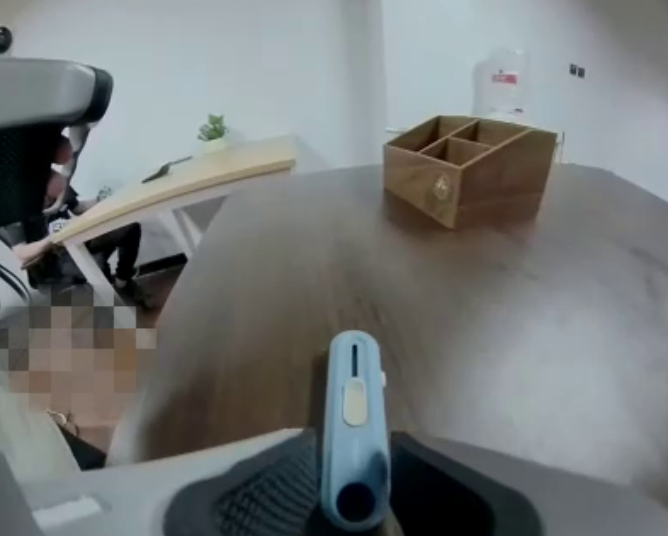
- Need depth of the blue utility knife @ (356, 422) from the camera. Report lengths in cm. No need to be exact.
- approx. 10 cm
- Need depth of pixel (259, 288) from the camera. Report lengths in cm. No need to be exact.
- approx. 22 cm
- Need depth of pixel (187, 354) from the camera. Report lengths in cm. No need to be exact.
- approx. 17 cm
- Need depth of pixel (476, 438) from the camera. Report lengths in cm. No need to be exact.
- approx. 10 cm
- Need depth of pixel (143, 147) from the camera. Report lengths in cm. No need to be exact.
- approx. 149 cm
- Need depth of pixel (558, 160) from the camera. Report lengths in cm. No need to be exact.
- approx. 180 cm
